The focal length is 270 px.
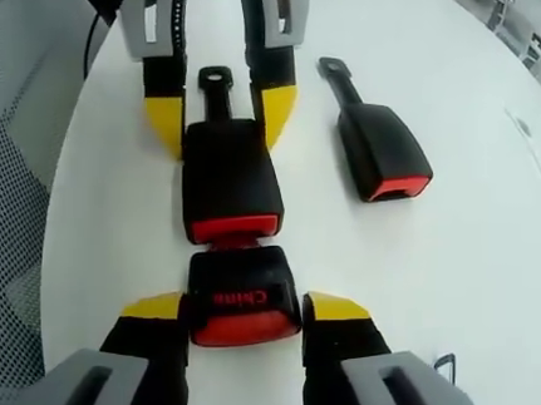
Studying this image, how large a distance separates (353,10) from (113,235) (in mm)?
438

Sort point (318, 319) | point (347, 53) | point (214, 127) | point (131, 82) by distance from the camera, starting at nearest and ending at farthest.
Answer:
1. point (318, 319)
2. point (214, 127)
3. point (131, 82)
4. point (347, 53)

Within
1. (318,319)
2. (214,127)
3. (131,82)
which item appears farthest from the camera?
(131,82)

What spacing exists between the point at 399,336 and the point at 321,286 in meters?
0.064

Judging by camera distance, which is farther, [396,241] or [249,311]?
[396,241]

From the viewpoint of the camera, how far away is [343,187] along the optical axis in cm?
18.0

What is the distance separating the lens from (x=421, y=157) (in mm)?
164

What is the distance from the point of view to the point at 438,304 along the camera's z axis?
0.497 ft

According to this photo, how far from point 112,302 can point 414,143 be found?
219mm

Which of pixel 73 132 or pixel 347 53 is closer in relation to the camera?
pixel 73 132

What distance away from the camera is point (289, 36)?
0.395ft

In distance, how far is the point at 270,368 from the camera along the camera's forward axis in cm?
12.1

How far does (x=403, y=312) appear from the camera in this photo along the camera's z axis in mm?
146

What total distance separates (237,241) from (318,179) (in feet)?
0.249

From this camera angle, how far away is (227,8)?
0.279 metres

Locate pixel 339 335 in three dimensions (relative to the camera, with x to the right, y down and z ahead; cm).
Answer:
(2.4, 4.4, 8.0)

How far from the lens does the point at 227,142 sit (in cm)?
14.8

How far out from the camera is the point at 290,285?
12.0 cm

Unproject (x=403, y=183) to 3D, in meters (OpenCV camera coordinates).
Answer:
(0.087, -0.011, 0.158)

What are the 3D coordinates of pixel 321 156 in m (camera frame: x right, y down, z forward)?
(0.038, -0.033, 0.190)

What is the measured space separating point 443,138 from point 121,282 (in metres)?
0.307

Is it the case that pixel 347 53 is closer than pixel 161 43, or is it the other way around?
pixel 161 43

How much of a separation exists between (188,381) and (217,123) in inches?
5.86
